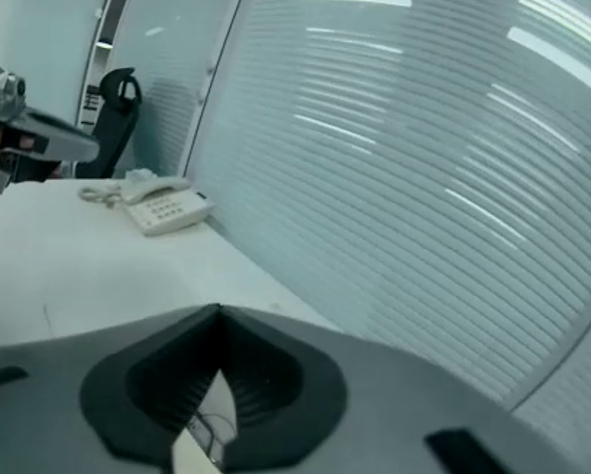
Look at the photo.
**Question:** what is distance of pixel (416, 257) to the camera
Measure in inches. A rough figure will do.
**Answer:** 17 in

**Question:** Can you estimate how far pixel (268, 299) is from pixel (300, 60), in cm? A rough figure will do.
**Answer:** 54 cm

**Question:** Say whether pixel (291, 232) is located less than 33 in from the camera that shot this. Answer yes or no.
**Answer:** yes

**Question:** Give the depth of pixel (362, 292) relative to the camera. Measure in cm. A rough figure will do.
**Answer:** 49 cm

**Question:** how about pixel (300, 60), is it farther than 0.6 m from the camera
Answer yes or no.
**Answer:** no

